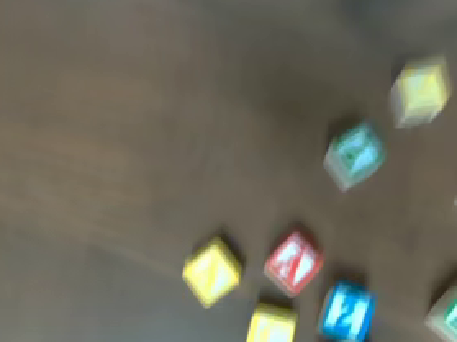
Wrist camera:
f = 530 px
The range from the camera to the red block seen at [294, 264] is 15 inches.
